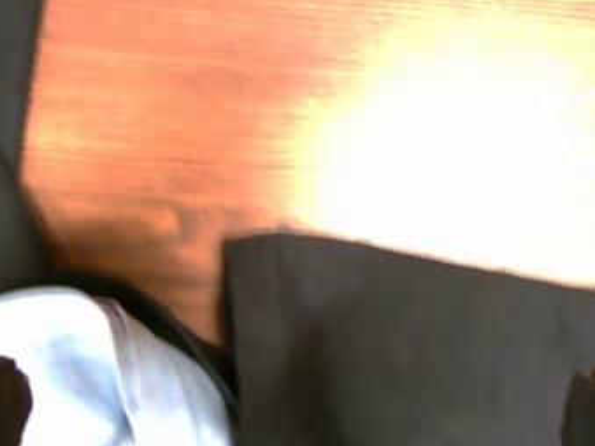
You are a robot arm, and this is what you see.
> In image terms, is the dark cloth located at (409, 355) left of the end effector? (Y/N)
N
> What advance is still needed to bring the fingertips level with the dark cloth located at (409, 355)? (in centimetres) Roughly is fine. Tell me briefly.
Roughly 9 centimeters ahead of the tips.
